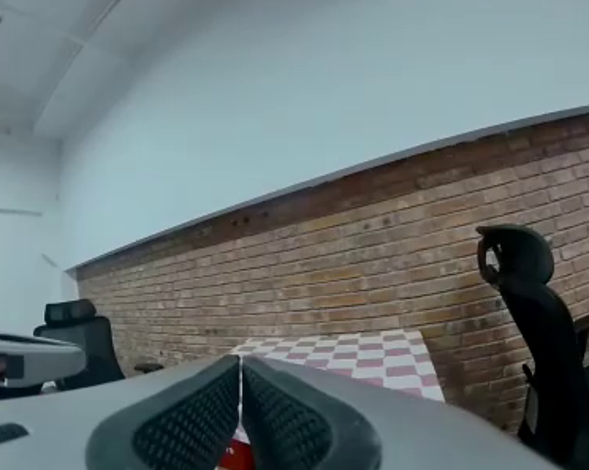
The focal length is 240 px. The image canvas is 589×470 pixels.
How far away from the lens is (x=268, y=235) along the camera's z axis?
3.887 feet

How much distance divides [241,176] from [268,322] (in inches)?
28.73

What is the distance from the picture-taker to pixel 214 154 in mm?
1155

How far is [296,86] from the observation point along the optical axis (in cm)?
101.2

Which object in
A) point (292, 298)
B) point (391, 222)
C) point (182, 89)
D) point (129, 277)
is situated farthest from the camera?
point (129, 277)

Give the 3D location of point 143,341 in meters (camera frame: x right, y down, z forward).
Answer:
(-1.123, 0.830, 1.495)

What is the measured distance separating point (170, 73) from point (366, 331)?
1.937 meters

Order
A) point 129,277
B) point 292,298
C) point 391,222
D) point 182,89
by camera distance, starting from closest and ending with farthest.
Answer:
point 391,222, point 292,298, point 182,89, point 129,277

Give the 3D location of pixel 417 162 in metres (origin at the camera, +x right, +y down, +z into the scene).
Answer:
(0.519, -0.299, 0.968)

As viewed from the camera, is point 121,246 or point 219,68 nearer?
point 219,68

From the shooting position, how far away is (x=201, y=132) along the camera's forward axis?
46.81 inches

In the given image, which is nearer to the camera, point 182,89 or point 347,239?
point 347,239

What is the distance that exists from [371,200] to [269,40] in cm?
97.2

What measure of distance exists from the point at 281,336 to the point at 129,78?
2307 millimetres

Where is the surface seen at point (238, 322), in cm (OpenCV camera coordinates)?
(-29.0, 47.1, 121.4)

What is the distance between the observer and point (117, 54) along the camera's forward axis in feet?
4.574

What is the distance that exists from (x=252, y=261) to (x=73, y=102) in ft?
8.456

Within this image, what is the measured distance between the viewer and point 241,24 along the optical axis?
112.8 centimetres

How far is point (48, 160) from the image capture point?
74.11 inches

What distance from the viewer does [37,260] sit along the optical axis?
1.669 meters

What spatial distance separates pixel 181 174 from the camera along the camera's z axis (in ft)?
4.033

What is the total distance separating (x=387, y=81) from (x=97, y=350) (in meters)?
2.132

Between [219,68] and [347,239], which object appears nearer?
[347,239]
